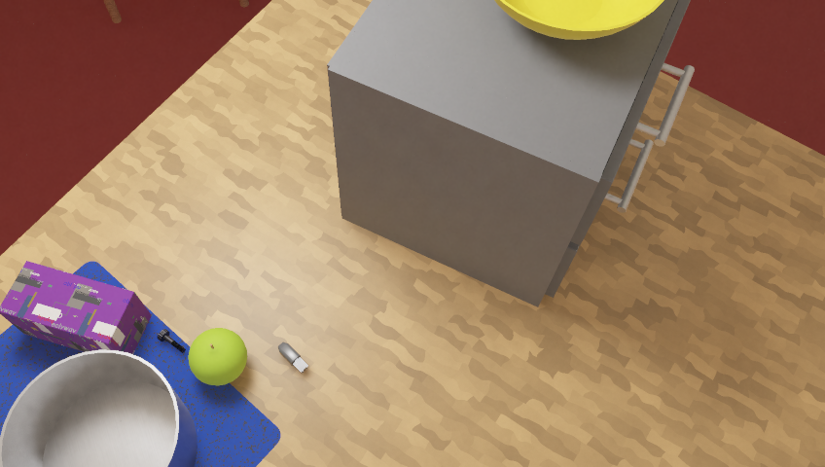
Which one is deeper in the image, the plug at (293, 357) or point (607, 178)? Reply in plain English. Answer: The plug at (293, 357) sits farther back.
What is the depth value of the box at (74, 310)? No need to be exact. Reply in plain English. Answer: The box at (74, 310) sits about 82 cm away.
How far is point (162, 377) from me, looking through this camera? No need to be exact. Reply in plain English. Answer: The camera is 76 cm from point (162, 377).
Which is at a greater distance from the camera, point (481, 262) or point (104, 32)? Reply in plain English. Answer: The farther one is point (104, 32).
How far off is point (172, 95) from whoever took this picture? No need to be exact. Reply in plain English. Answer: It's roughly 104 cm from the lens.
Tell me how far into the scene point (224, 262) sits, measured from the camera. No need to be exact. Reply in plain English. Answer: 93 cm.
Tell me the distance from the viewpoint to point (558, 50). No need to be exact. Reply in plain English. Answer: Looks like 73 cm.
